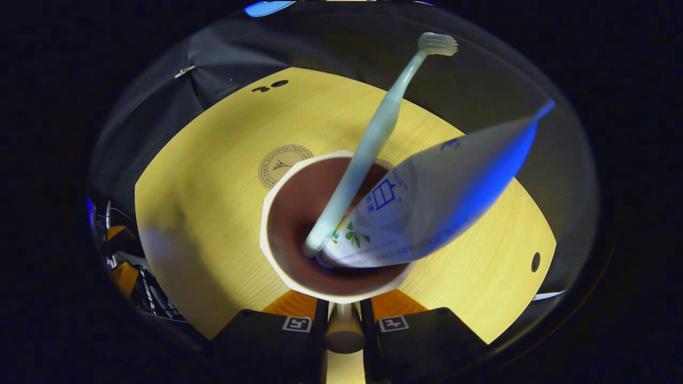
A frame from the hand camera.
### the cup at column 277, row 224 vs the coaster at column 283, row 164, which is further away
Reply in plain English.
I think the coaster.

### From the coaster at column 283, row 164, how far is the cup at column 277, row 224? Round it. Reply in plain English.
It's about 20 cm.

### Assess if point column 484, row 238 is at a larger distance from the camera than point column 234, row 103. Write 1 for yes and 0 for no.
0

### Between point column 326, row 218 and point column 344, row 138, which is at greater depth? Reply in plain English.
Point column 344, row 138 is deeper.

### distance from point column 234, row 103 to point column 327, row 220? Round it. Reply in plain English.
54 cm or so.

